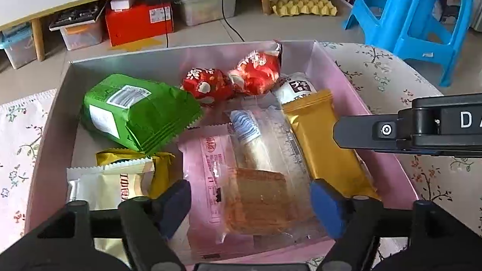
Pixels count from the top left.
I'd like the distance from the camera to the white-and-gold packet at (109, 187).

Roughly 15.5cm

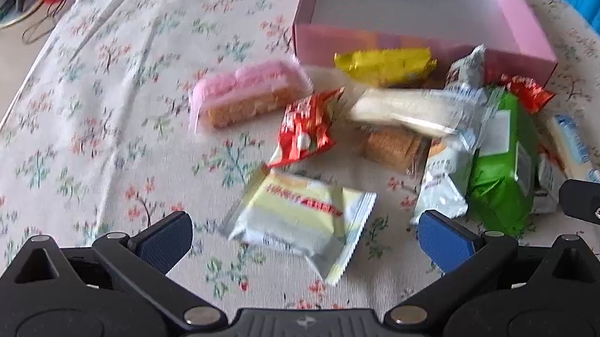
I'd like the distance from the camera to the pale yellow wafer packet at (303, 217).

Roughly 19.8cm

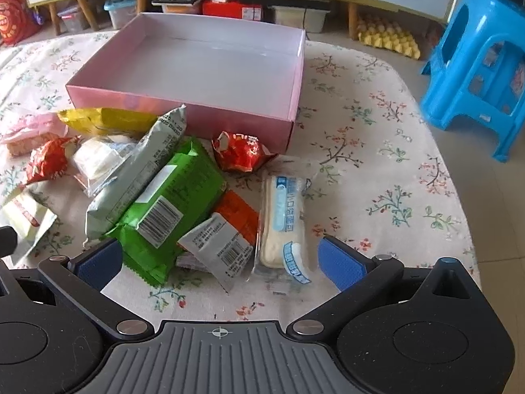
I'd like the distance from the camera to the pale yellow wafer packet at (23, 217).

Roughly 25.4cm

